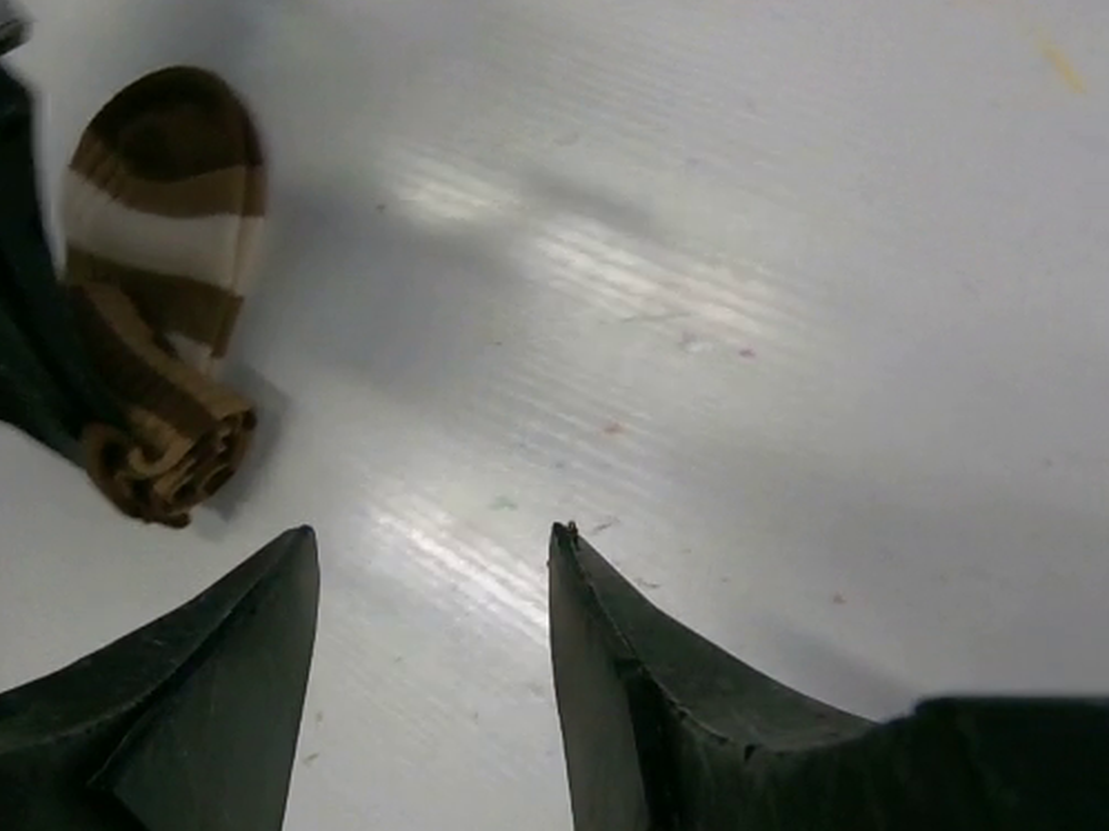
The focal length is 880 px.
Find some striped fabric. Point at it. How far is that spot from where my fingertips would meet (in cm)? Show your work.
Where the fingertips would meet: at (429, 553), depth: about 14.9 cm
Striped fabric: at (163, 187), depth: about 29.9 cm
Ahead = object depth - fingertip depth = 29.9 - 14.9 = 15.0 cm
Right of the fingertips: about -9.7 cm
Down from the fingertips: about -10.7 cm
Total distance = sqrt(ahead^2 + right^2 + down^2) = sqrt(15.0^2 + (-9.7)^2 + (-10.7)^2) = 20.8 cm
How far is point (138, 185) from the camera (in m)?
0.301
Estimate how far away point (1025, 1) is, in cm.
20.8
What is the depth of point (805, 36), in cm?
22.8
